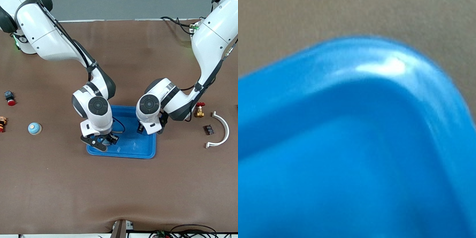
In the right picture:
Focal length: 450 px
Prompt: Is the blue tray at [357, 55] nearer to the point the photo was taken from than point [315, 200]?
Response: Yes

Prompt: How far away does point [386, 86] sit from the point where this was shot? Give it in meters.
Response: The distance from the camera to point [386, 86] is 0.149 meters.

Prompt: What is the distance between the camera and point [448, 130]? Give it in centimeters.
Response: Point [448, 130] appears at a camera distance of 14.9 centimeters.

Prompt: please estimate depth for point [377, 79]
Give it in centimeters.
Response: Point [377, 79] appears at a camera distance of 14.7 centimeters.

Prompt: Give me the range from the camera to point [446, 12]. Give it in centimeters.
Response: In this image, the depth of point [446, 12] is roughly 18.4 centimeters.

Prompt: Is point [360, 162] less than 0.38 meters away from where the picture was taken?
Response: Yes

